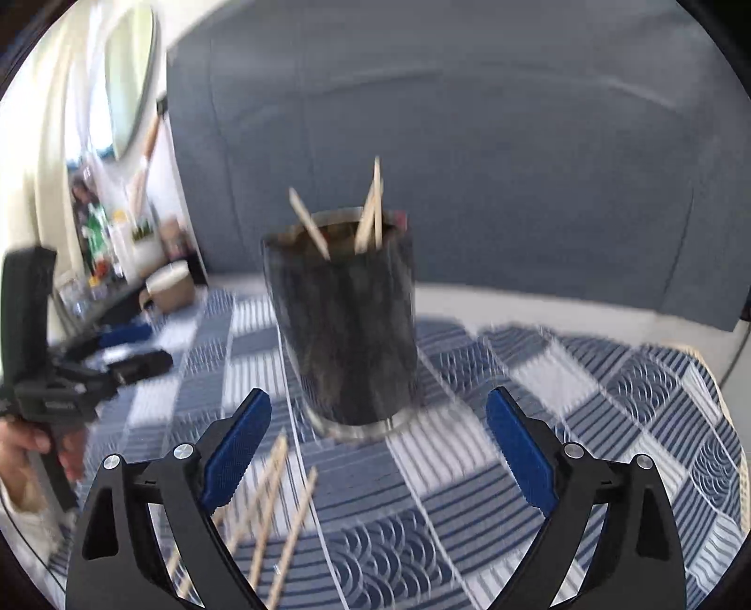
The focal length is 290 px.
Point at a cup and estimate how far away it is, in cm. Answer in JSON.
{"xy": [345, 312], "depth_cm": 17.0}
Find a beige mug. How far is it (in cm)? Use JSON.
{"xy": [170, 289], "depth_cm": 44.4}
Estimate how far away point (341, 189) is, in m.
0.40
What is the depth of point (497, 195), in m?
0.32
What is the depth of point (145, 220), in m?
0.50
